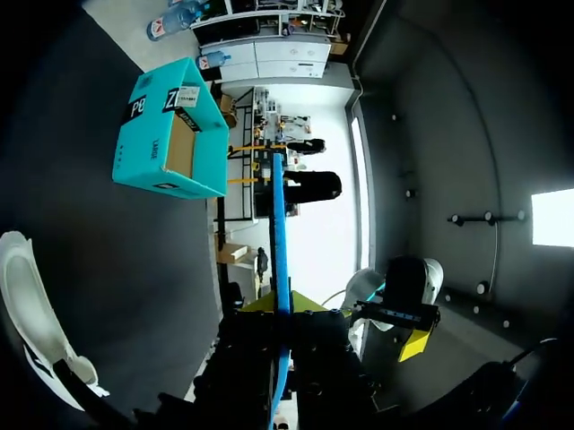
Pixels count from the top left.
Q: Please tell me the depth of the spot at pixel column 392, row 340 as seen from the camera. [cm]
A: Around 278.8 cm.
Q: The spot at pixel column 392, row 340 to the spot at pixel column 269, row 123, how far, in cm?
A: Best guess: 489.1 cm.
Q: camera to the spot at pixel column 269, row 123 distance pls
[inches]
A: Looks like 124.1 in.
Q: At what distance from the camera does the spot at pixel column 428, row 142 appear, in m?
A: It's roughly 2.085 m from the lens.
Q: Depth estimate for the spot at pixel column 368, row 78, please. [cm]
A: 260.2 cm, roughly.
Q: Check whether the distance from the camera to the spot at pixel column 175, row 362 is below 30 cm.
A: no
